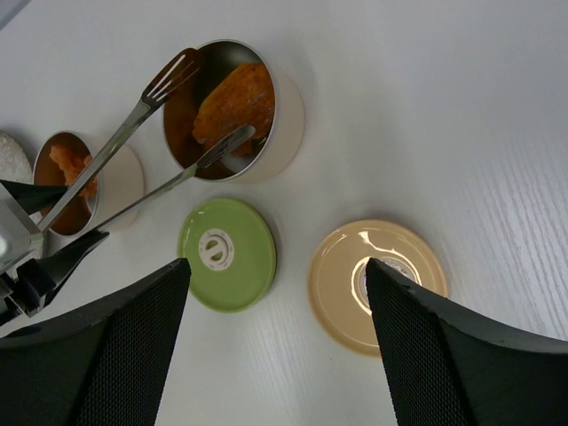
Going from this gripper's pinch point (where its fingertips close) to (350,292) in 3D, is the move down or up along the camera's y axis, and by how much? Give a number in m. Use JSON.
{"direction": "down", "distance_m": 0.045}

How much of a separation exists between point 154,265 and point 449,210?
0.32m

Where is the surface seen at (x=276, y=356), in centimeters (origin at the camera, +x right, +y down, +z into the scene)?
(-0.7, 13.7, 33.8)

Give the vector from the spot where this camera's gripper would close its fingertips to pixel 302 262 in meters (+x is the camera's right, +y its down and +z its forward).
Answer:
(0.021, 0.023, 0.173)

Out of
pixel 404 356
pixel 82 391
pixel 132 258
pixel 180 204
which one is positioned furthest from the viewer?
pixel 132 258

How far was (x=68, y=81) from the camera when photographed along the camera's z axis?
457 millimetres

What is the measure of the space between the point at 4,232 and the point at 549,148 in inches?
12.75

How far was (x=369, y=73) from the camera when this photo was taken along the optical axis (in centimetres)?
28.9

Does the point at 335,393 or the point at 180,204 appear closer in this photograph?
the point at 335,393

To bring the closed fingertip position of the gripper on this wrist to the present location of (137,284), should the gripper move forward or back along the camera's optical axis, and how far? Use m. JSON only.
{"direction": "back", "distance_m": 0.040}

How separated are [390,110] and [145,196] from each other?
0.26m

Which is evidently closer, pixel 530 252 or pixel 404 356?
pixel 404 356

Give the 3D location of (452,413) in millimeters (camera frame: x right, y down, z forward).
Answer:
(37, 43, 75)

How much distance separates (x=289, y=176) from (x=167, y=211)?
15.5 cm

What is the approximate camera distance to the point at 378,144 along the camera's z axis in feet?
0.95

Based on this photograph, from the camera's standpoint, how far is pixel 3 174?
0.52 m

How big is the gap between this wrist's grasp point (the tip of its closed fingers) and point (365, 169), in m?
0.17

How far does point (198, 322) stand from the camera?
37.8cm

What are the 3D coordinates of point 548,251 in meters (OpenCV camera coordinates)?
(0.186, 0.025, 0.241)

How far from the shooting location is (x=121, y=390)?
0.282ft

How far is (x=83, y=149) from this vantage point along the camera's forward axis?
1.285ft

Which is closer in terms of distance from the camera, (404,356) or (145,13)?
(404,356)

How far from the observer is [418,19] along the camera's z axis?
0.890 feet

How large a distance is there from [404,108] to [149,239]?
1.000 feet

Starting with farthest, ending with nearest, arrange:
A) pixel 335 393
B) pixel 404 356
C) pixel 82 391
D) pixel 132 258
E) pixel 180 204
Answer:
pixel 132 258, pixel 180 204, pixel 335 393, pixel 404 356, pixel 82 391

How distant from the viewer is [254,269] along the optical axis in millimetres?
336

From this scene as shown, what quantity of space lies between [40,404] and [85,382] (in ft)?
0.04
